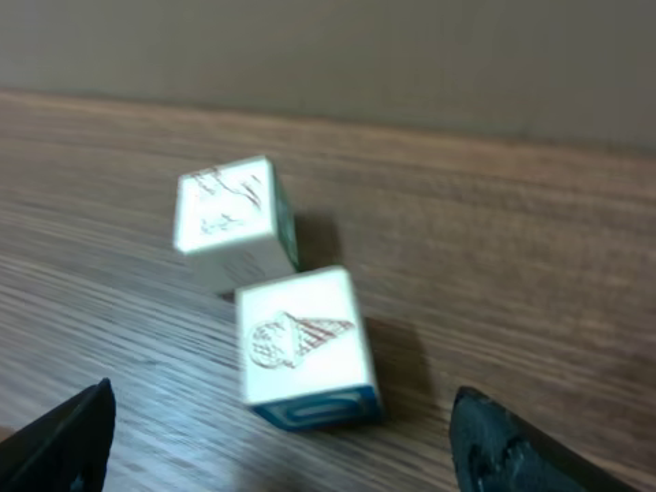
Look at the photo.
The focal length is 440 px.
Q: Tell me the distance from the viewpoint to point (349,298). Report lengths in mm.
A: 108 millimeters
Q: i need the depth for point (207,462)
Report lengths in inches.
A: 4.8 inches
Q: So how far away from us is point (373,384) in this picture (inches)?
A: 4.0 inches
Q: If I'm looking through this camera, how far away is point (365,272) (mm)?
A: 145 millimeters
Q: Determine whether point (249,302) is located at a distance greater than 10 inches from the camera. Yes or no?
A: No
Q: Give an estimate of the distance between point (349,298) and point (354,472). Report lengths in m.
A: 0.046 meters
